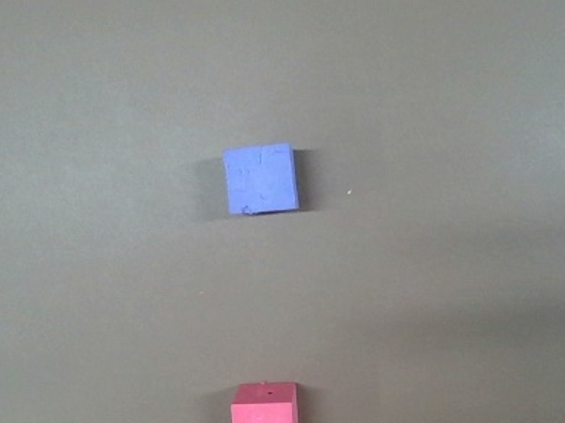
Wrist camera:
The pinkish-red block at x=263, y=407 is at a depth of 549 millimetres.
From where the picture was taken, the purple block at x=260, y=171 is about 513 millimetres away.
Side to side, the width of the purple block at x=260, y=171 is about 61 millimetres.
